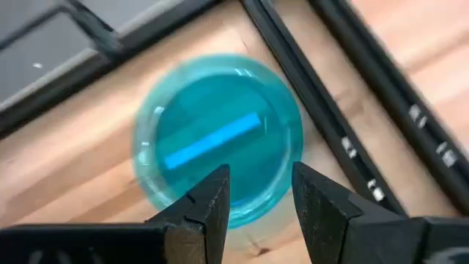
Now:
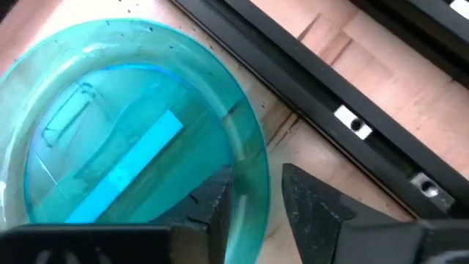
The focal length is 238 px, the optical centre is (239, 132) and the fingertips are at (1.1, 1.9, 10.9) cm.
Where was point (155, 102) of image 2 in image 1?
[248, 104]
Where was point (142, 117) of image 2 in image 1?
[240, 110]
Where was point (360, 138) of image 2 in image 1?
[350, 157]
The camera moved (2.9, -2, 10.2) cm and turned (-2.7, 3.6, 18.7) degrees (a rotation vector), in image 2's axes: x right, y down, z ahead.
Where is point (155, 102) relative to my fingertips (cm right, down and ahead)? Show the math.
In image 1: (248, 104)
Lens distortion: small
With the camera's turn undone = (248, 104) rotated by (2.7, -3.6, -18.7) degrees = (222, 94)
Parallax in x = 222 - 155 = 67 px
Pixels from centre = 222 - 239 = -17 px
Depth = (focal length × move right - pixels from centre × move ahead) / parallax = (238 × 2.9 - (-17) × 10.2) / 67 = (690.2 - (-173.4)) / 67 = 863.6 / 67 = 12.9 cm
Right of the camera = (x - centre x) × depth / focal length = (155 - 239) × 12.9 / 238 = -4.6 cm
Down from the camera = (y - centre y) × depth / focal length = (102 - 132) × 12.9 / 238 = -1.6 cm
From the fingertips = (right, down, depth) - fingertips = (-4.6, -1.6, 12.9) - (1.1, 1.9, 10.9) = (-5.7, -3.5, 2.0) cm
Between the fingers? no
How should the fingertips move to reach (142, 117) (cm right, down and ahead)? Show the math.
In image 1: (240, 110)
Lens distortion: small
With the camera's turn undone = (240, 110) rotated by (2.7, -3.6, -18.7) degrees = (216, 102)
Parallax in x = 216 - 142 = 74 px
Pixels from centre = 216 - 239 = -23 px
Depth = (focal length × move right - pixels from centre × move ahead) / parallax = (238 × 2.9 - (-23) × 10.2) / 74 = (690.2 - (-234.6)) / 74 = 924.8 / 74 = 12.5 cm
Right of the camera = (x - centre x) × depth / focal length = (142 - 239) × 12.5 / 238 = -5.1 cm
Down from the camera = (y - centre y) × depth / focal length = (117 - 132) × 12.5 / 238 = -0.8 cm
From the fingertips = (right, down, depth) - fingertips = (-5.1, -0.8, 12.5) - (1.1, 1.9, 10.9) = (-6.2, -2.7, 1.6) cm
Between the fingers? no
